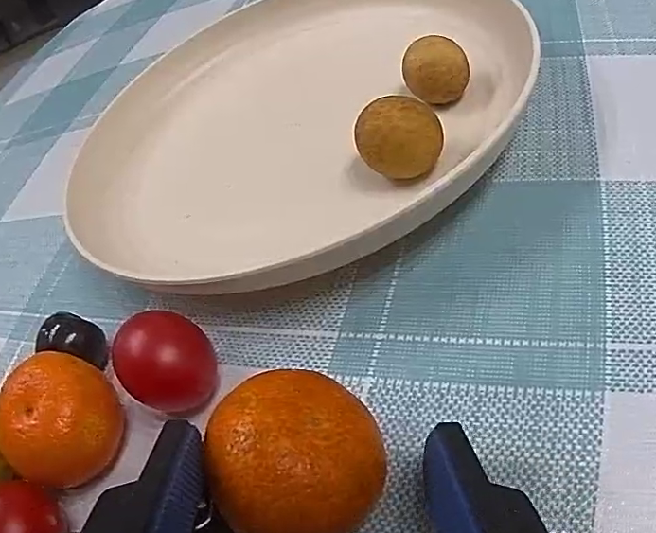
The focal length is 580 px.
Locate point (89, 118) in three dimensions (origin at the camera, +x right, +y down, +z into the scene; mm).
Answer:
(-155, -98, 349)

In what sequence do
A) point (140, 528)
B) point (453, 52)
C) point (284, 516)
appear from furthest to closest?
point (453, 52)
point (284, 516)
point (140, 528)

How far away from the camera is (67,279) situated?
23.8 centimetres

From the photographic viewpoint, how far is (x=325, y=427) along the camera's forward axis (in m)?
0.12

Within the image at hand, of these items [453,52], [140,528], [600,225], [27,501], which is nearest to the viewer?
[140,528]

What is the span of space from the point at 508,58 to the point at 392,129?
73mm

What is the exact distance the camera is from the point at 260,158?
23.8cm

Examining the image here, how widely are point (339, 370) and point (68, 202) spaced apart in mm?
139

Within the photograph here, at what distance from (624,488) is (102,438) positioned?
0.14 metres

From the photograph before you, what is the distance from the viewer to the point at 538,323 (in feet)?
0.49

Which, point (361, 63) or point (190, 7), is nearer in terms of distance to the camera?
point (361, 63)

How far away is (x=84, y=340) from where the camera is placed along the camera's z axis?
0.607ft

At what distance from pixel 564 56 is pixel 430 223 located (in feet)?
0.36

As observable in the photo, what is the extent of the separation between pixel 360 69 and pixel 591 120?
0.358 feet

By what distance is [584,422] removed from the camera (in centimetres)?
12.9

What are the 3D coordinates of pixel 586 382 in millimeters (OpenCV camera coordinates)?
(66, 29, 135)

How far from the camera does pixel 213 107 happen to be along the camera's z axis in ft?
0.92

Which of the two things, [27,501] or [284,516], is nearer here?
[284,516]

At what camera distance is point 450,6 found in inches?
9.94

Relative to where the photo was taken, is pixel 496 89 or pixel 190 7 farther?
pixel 190 7

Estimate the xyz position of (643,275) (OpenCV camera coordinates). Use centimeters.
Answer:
(9.0, 0.2, 14.8)

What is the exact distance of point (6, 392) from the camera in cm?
15.6

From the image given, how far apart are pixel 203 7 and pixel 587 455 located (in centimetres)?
41.2
